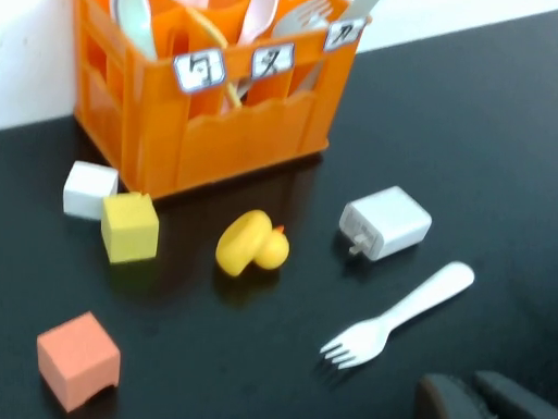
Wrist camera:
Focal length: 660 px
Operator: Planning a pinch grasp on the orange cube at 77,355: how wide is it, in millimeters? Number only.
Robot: 49
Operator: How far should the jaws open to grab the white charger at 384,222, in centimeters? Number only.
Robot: 6.2
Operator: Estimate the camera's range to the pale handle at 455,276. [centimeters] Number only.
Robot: 51.7
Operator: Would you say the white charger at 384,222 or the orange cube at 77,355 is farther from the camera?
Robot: white charger
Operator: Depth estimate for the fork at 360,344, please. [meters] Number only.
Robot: 0.462
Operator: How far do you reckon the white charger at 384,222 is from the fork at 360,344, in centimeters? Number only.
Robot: 10.7
